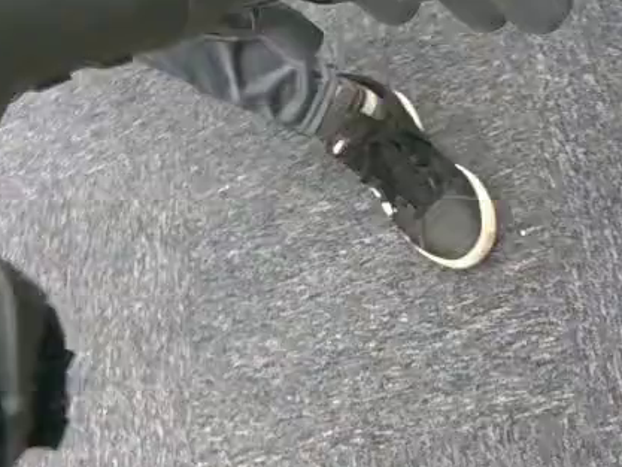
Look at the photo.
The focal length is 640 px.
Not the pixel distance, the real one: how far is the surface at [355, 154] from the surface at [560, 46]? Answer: Approximately 27.6 centimetres
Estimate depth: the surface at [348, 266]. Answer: Approximately 80.9 centimetres
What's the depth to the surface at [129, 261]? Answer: Approximately 104.9 centimetres
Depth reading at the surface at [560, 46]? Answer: Approximately 72.4 centimetres
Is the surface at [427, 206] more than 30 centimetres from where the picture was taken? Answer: Yep
